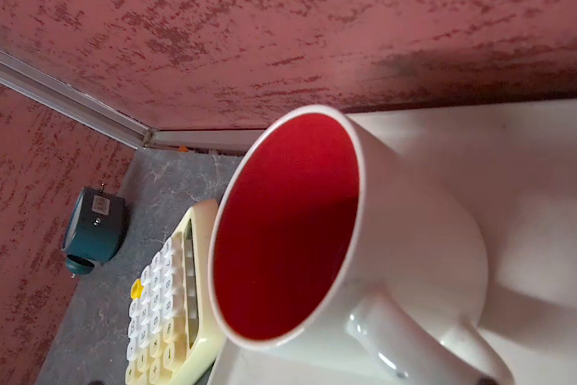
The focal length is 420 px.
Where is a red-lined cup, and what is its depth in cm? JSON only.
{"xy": [349, 264], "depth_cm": 11.5}
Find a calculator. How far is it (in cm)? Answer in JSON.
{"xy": [176, 336], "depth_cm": 30.0}
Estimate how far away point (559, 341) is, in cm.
14.0
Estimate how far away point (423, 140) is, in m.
0.211
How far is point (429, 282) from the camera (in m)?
0.133
